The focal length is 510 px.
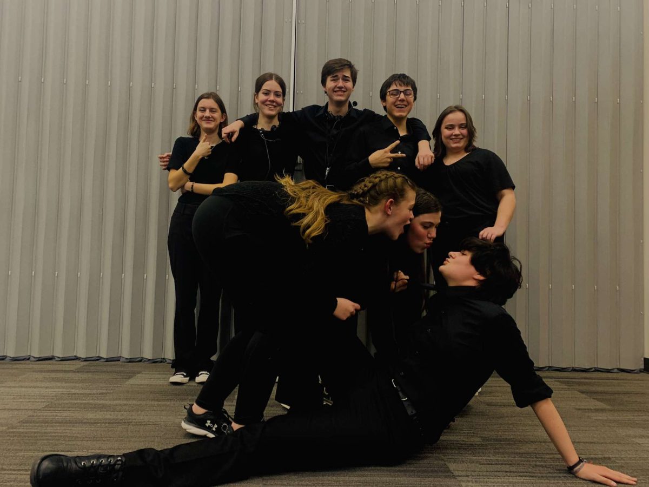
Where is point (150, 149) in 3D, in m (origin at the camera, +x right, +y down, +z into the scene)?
(-0.96, -0.52, 2.81)

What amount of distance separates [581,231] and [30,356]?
10.2 ft

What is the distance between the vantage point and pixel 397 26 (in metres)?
2.82

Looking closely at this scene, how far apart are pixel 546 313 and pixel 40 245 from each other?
9.19ft

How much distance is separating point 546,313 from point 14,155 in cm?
306

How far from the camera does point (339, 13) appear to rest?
2.80 metres

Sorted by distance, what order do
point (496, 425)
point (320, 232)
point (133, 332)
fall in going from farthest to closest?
point (133, 332) > point (496, 425) > point (320, 232)

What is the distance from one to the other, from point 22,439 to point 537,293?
8.05 feet

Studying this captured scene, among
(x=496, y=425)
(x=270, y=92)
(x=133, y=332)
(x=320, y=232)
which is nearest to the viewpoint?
(x=320, y=232)

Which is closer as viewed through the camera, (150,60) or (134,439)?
(134,439)

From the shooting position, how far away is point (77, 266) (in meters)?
2.80

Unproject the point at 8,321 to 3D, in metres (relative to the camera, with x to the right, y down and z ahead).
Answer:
(-1.73, 0.42, 2.79)

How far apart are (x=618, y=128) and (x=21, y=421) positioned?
10.3 ft

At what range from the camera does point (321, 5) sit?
9.20ft

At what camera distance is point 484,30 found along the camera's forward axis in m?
2.83

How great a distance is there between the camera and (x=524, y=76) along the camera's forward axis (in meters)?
2.84

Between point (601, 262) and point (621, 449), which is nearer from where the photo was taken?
point (621, 449)

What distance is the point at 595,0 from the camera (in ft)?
9.39

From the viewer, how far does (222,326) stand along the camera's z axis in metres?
2.77

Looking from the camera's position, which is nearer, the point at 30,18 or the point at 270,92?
the point at 270,92

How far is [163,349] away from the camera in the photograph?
9.07ft

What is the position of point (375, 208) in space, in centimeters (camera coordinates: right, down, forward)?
(14, -10, 142)

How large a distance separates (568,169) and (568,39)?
73 centimetres
